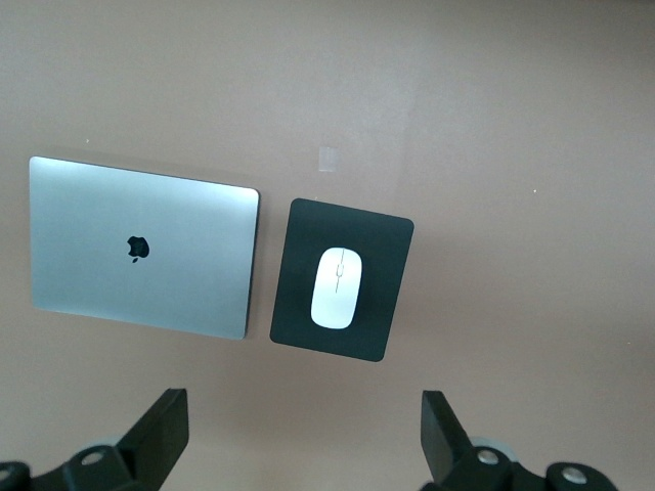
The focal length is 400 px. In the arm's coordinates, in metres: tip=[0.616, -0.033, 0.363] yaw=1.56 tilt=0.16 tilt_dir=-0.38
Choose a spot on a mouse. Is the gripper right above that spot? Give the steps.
Mouse: pixel (335, 296)
Going straight down, the gripper lands at: (339, 230)
Error right in the image: about -0.006 m
Error up in the image: about -0.082 m
Image right, in the arm's axes = (cos(yaw), sin(yaw)) = (cos(1.56), sin(1.56)) = (0.011, 1.000)
Image up, in the arm's axes = (-sin(yaw), cos(yaw)) = (-1.000, 0.011)
Move = error right * image right + error up * image up = -0.006 * (0.011, 1.000) + (-0.082) * (-1.000, 0.011) = (0.082, -0.007) m
New position = tip + move = (0.616, -0.033) + (0.082, -0.007) = (0.698, -0.040) m
Distance to move = sqrt(0.082^2 + (-0.007)^2) = 0.082 m
Lined up (within 0.02 m)? 0.082 >= 0.02, so no
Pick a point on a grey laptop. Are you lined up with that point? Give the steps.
Grey laptop: pixel (139, 248)
Going straight down, the gripper lands at: (339, 230)
Error right in the image: about -0.268 m
Error up in the image: about -0.018 m
Image right, in the arm's axes = (cos(yaw), sin(yaw)) = (cos(1.56), sin(1.56)) = (0.011, 1.000)
Image up, in the arm's axes = (-sin(yaw), cos(yaw)) = (-1.000, 0.011)
Move = error right * image right + error up * image up = -0.268 * (0.011, 1.000) + (-0.018) * (-1.000, 0.011) = (0.015, -0.268) m
New position = tip + move = (0.616, -0.033) + (0.015, -0.268) = (0.631, -0.301) m
Distance to move = sqrt(0.015^2 + (-0.268)^2) = 0.268 m
Lined up (within 0.02 m)? 0.268 >= 0.02, so no
